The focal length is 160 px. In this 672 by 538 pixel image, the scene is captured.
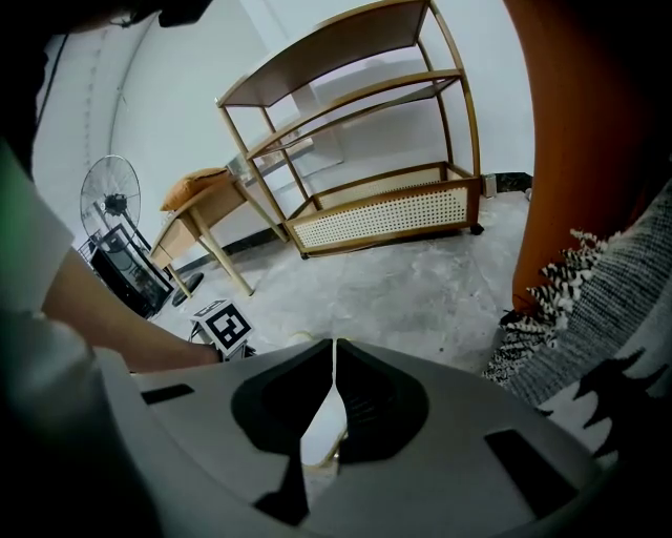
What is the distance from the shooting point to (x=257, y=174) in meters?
0.48

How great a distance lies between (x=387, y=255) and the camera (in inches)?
20.38

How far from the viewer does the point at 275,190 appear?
31.43 inches

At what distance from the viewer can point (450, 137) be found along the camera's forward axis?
45.2 cm

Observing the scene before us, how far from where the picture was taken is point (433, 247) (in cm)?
46.1

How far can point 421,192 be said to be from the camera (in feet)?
1.25

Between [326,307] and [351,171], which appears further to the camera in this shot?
[351,171]

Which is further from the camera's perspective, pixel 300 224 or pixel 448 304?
pixel 300 224

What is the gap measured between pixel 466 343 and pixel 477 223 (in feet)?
1.21

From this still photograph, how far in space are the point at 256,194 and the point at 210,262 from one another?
1237 mm

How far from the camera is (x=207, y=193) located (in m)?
0.46

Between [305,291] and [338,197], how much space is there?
1.599ft

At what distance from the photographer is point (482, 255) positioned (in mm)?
359

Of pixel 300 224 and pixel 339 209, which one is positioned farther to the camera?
pixel 300 224

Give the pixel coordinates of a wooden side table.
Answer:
(201, 201)

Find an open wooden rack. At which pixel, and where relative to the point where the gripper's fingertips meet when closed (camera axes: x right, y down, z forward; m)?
(357, 138), offset (0.094, -0.589, 0.452)

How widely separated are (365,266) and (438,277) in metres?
0.23

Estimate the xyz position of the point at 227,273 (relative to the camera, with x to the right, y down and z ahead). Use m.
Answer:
(-0.781, 0.056, 1.001)

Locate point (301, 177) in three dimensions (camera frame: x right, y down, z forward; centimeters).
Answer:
(-17.4, -44.1, 71.9)
